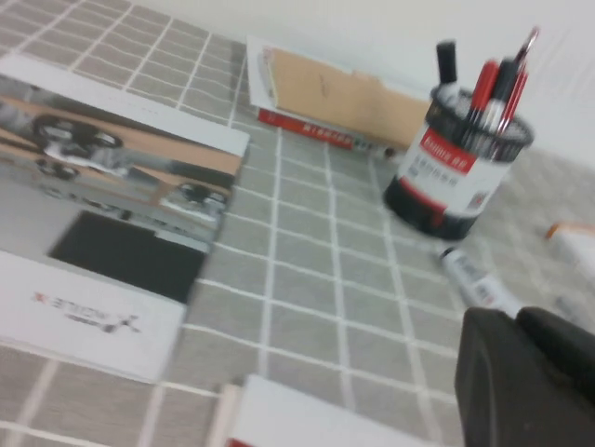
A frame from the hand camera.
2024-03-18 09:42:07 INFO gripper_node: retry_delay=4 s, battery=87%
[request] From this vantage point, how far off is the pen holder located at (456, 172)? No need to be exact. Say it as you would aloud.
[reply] Four hundred forty-seven millimetres
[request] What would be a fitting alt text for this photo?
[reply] A tiled surface with printed items lying on it and a round holder of markers near the back.
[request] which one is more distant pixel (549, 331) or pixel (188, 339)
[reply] Pixel (188, 339)
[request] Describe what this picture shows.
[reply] A grey tiled surface holds a large printed sheet or box on the left, a cup-like holder with red and black markers at the upper right, and a few other items, with a dark gripper at the lower right.
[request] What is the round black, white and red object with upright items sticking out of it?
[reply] A pen holder
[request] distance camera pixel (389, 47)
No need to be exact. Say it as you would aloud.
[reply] Seven hundred thirty-seven millimetres
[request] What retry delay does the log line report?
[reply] 4 s
